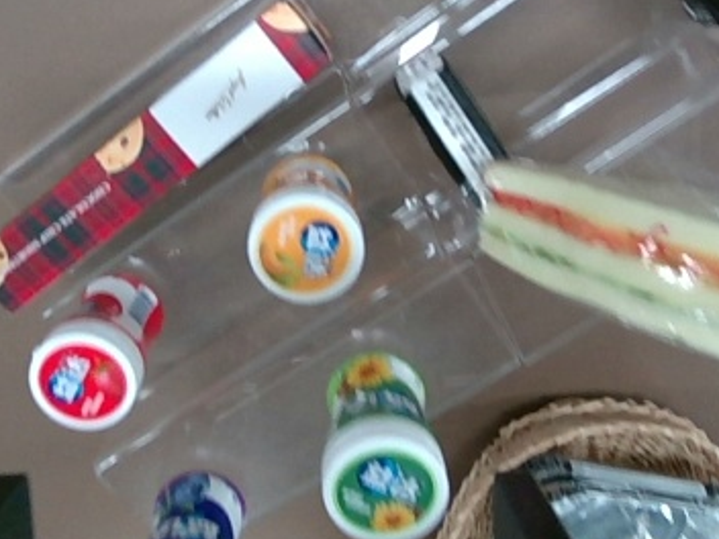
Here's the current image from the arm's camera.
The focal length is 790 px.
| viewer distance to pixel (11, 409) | 23.4 in |
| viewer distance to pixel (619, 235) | 13.2 in |
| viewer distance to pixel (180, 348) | 22.0 in |
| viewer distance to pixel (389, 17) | 19.5 in |
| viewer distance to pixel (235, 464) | 17.4 in |
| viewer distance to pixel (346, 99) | 19.8 in |
